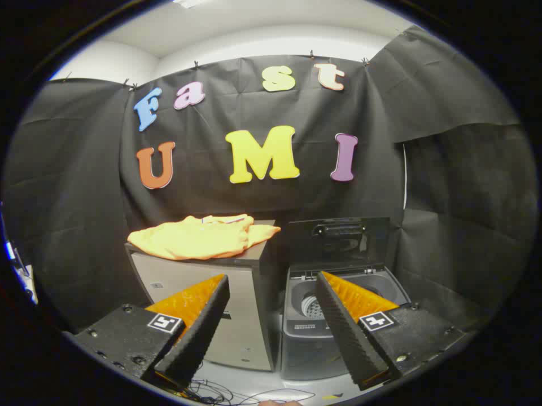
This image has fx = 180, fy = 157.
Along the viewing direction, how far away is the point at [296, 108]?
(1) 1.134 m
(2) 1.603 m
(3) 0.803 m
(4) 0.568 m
(3) 0.803 m
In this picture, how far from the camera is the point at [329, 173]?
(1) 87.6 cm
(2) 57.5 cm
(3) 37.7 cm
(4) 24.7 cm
(1) 87.6 cm
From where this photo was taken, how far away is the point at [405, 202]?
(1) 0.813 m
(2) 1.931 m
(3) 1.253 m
(1) 0.813 m
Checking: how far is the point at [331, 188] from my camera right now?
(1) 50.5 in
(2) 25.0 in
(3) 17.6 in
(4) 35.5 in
(4) 35.5 in
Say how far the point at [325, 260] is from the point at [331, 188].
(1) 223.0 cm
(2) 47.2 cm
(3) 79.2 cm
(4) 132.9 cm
(2) 47.2 cm
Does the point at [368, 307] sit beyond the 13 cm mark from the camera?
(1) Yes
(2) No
(2) No
